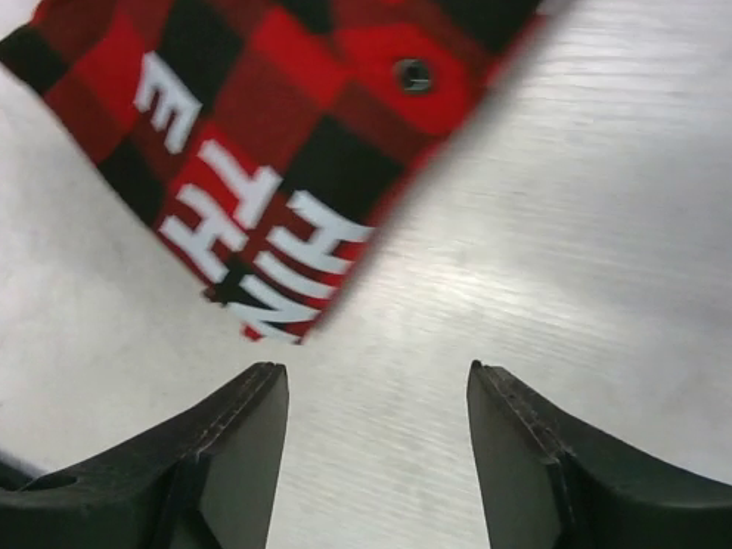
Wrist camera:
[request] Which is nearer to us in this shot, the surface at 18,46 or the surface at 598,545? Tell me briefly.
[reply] The surface at 598,545 is closer to the camera.
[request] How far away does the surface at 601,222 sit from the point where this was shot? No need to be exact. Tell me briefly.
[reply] Approximately 22 centimeters.
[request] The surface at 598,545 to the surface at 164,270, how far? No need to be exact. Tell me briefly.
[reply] I get 29 centimeters.
